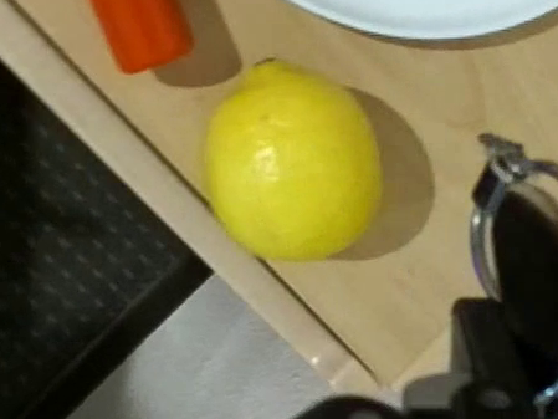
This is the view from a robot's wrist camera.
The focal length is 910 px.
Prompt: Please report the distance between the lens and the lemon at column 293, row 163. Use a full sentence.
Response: The depth of the lemon at column 293, row 163 is 32.4 cm.

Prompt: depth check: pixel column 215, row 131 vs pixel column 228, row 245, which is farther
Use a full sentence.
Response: In terms of distance to the camera, between pixel column 215, row 131 and pixel column 228, row 245 the larger belongs to pixel column 228, row 245.

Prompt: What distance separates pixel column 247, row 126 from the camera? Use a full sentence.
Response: The depth of pixel column 247, row 126 is 32.8 cm.

